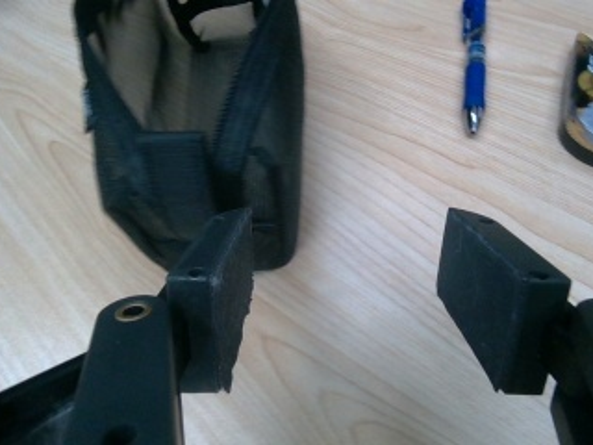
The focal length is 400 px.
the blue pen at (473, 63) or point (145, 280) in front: point (145, 280)
